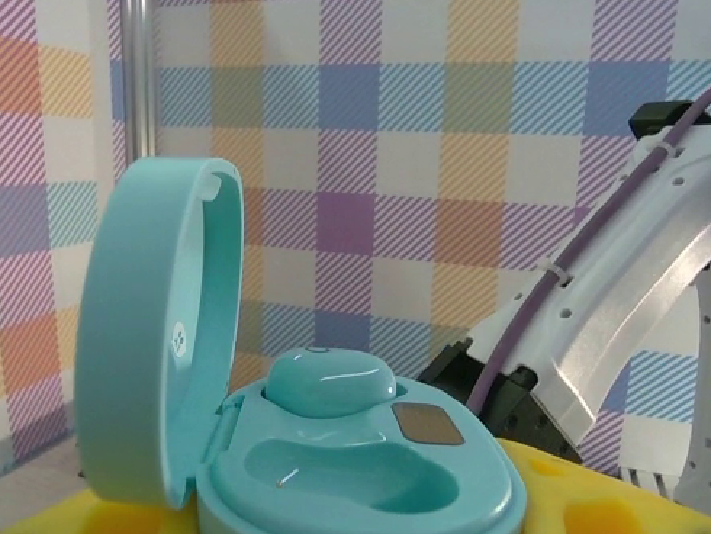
If the picture were mirrored horizontally, on which side of the blue earbud @ <315, 383> would the case lid show up, right or left? Right
Which edge of the photo, right or left, is the case lid farther from? Right
If the blue earbud @ <315, 383> and the case lid were lined up directly in front of the lens without changing how far each is from it, which would be at least partly hidden, the blue earbud @ <315, 383> or the case lid? The blue earbud
Does reaching the case lid with the camera take a longer move than reaching the blue earbud @ <315, 383>? No
